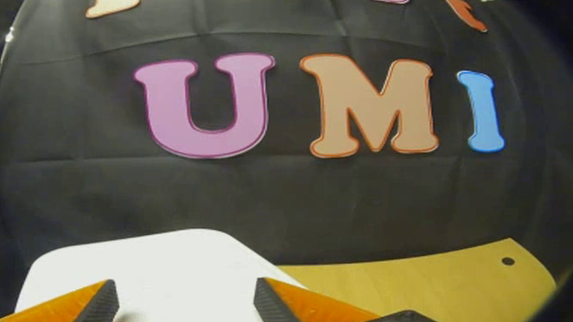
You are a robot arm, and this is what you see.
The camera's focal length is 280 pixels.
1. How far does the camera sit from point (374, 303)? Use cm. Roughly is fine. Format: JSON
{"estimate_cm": 48}
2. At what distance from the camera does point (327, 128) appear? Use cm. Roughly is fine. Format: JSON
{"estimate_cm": 60}
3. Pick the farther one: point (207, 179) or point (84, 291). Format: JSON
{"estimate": "point (207, 179)"}
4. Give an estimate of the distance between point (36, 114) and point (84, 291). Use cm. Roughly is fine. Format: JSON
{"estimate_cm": 70}
